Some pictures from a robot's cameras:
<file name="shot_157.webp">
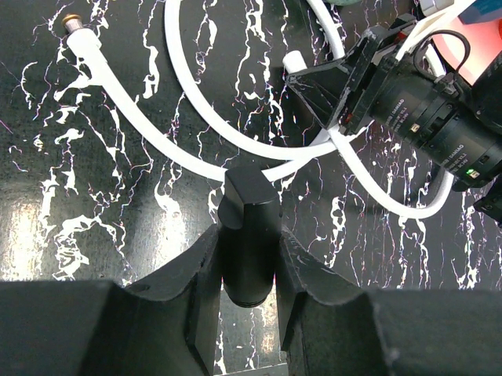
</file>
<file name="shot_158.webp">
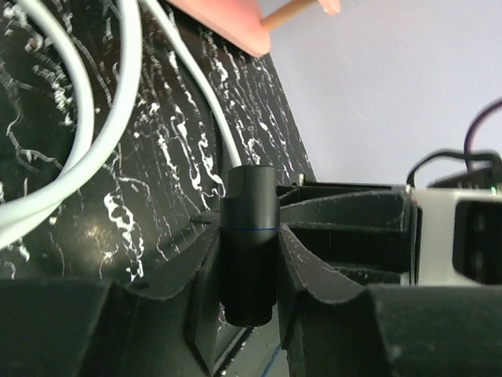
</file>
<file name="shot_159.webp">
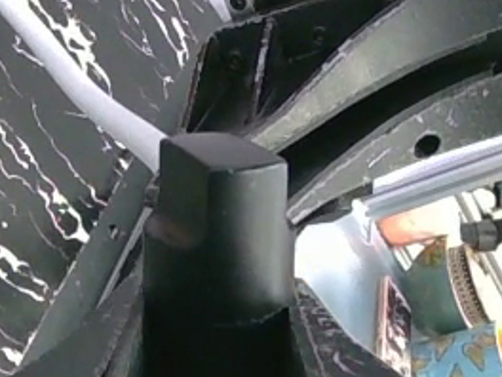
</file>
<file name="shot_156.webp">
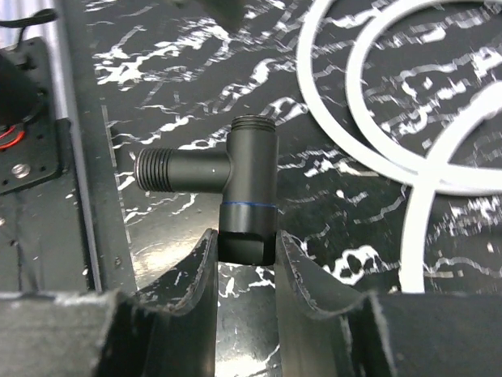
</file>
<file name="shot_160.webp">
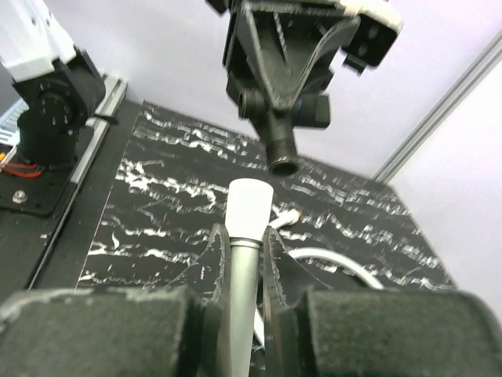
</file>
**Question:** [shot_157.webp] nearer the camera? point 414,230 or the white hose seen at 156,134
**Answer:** the white hose seen at 156,134

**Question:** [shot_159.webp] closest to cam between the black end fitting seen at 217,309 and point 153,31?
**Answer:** the black end fitting seen at 217,309

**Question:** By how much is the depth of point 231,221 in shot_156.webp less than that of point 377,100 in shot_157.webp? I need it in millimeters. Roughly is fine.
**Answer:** 138 millimeters

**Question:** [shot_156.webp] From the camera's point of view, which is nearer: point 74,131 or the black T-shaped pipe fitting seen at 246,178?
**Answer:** the black T-shaped pipe fitting seen at 246,178

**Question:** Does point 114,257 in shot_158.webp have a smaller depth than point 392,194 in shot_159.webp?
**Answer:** yes

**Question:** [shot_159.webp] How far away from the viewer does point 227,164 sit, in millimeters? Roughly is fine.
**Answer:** approximately 112 millimeters

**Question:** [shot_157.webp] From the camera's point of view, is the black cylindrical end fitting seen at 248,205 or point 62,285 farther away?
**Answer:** the black cylindrical end fitting seen at 248,205

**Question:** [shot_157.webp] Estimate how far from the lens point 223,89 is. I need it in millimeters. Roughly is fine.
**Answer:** approximately 328 millimeters

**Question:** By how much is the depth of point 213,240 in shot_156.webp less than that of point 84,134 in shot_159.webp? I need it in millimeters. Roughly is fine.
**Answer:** 396 millimeters

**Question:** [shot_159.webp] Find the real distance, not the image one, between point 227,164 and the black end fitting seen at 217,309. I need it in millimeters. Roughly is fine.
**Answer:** approximately 23 millimeters

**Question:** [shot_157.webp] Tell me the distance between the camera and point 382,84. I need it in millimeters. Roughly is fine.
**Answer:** approximately 248 millimeters

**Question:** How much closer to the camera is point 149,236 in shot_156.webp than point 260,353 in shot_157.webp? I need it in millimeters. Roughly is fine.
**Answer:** 50 millimeters

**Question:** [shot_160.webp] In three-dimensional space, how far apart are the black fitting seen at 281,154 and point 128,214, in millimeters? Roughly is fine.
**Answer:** approximately 300 millimeters

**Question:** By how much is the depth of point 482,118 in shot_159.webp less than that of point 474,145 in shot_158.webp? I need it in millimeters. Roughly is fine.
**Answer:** 449 millimeters

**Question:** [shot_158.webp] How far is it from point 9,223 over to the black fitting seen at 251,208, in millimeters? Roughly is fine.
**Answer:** approximately 176 millimeters

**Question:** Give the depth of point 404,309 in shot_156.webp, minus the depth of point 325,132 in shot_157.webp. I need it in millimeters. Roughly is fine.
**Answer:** -339 millimeters

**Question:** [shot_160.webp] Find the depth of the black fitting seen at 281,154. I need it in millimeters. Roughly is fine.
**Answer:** approximately 191 millimeters

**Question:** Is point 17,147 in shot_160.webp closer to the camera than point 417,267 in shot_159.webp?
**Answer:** yes

